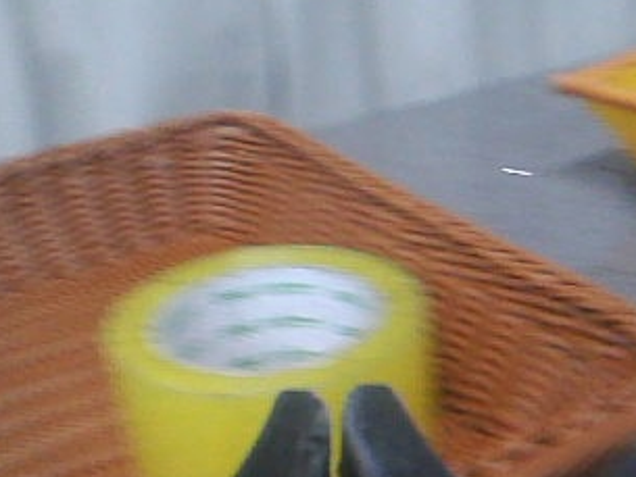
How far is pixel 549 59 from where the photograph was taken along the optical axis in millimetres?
836

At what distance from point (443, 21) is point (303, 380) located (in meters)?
0.510

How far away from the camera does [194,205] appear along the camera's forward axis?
550 millimetres

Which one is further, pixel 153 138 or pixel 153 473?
pixel 153 138

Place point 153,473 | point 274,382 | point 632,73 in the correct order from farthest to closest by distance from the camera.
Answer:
point 632,73 → point 153,473 → point 274,382

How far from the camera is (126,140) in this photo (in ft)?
1.751

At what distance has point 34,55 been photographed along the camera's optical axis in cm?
65.0

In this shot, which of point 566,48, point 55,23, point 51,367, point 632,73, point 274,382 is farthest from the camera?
point 566,48

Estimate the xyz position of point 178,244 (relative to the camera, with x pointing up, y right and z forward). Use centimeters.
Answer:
(-0.3, -7.4, 54.2)

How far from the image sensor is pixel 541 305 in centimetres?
35.4

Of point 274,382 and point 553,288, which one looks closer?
point 274,382

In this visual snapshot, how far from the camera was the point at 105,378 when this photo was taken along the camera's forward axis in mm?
427

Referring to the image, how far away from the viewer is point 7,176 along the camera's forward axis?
508mm

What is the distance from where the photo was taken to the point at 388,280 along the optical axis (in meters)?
0.364

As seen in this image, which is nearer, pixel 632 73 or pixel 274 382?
pixel 274 382

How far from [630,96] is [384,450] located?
0.471 metres

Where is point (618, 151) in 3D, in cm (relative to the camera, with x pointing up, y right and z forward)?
(5.5, 18.7, 63.9)

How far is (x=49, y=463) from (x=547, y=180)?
1.149 ft

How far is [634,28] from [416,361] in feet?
2.054

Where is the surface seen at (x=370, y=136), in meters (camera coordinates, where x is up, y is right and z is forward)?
(0.071, 0.036, 0.713)

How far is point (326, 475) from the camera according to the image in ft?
0.297

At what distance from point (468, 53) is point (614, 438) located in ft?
1.783

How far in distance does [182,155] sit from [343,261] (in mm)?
190
